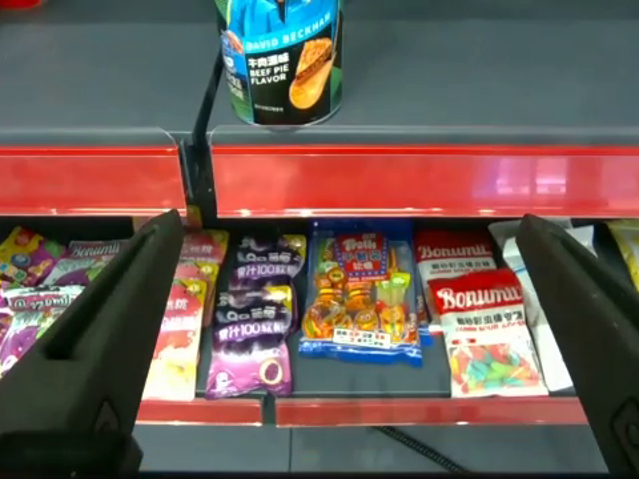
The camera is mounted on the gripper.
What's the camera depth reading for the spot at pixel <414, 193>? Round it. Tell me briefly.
Roughly 24 cm from the viewpoint.
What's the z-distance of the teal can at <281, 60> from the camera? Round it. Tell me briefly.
I'd say 21 cm.
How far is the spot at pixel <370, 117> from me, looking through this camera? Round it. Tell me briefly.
Looks like 24 cm.
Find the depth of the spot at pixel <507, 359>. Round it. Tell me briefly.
About 57 cm.
